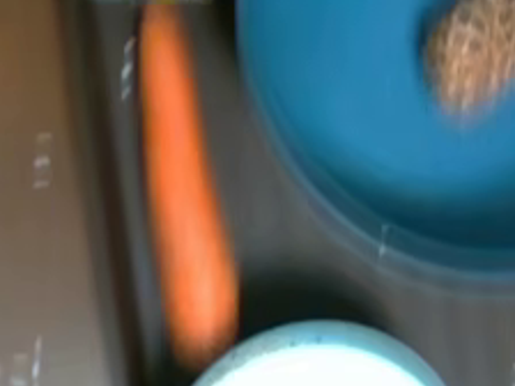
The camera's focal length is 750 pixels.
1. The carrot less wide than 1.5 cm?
no
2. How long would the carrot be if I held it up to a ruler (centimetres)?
approx. 14.1 cm
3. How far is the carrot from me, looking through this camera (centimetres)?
approx. 28.3 cm
